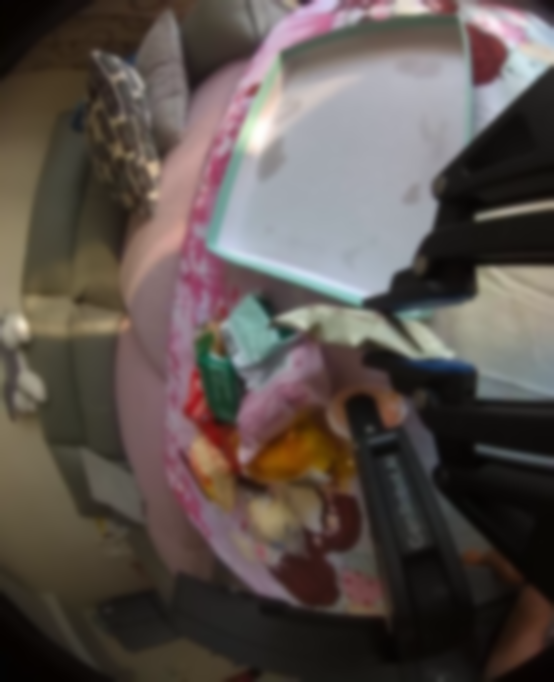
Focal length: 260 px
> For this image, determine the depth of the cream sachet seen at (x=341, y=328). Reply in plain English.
112 mm.
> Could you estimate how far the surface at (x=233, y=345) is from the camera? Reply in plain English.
225 mm, roughly.
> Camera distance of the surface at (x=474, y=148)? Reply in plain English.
It's 46 mm away.
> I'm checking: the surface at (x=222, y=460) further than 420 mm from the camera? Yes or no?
No.
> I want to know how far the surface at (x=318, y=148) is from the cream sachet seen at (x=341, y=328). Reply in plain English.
roughly 185 mm
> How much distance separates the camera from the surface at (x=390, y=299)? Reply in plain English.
Its depth is about 95 mm.
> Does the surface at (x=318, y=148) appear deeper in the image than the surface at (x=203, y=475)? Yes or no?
No.
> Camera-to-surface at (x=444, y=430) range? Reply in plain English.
Roughly 64 mm from the viewpoint.
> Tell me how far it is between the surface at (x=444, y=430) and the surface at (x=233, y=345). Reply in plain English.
About 190 mm apart.
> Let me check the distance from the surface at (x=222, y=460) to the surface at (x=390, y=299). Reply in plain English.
They're about 263 mm apart.
